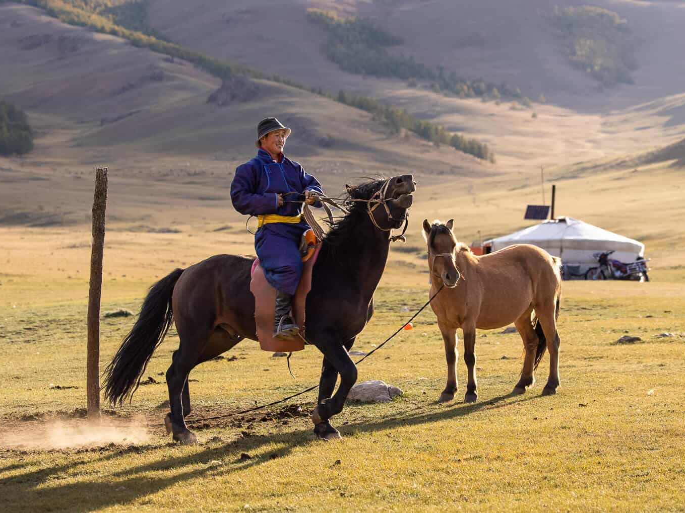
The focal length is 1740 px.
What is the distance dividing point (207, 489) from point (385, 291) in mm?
41422

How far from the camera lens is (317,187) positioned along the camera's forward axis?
1781 centimetres

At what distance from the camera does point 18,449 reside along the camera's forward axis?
17.3 meters

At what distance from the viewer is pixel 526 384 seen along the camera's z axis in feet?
74.0

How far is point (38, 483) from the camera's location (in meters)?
14.7

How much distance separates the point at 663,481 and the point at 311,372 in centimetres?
1407

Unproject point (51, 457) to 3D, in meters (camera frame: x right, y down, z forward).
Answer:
(-2.75, 1.90, 16.40)

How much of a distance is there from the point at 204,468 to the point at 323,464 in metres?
1.04

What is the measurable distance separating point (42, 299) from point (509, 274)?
34.7m

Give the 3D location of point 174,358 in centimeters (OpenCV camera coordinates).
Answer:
(-177, 107, 1826)

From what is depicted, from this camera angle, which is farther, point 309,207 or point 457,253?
point 457,253

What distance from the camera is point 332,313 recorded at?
16610 millimetres

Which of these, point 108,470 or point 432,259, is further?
point 432,259

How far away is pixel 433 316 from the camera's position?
43.9 metres

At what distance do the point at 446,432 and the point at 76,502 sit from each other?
486 cm

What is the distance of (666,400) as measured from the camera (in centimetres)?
1924

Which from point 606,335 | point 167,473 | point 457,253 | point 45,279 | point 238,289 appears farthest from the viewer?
point 45,279

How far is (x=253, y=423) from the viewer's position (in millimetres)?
19317

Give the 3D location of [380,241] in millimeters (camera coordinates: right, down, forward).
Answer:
(373, -147, 16921)

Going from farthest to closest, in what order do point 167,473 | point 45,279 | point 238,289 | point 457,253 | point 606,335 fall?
point 45,279, point 606,335, point 457,253, point 238,289, point 167,473

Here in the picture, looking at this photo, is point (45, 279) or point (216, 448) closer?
point (216, 448)

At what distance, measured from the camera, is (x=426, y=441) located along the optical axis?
54.4 feet

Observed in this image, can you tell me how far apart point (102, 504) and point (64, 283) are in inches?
2159
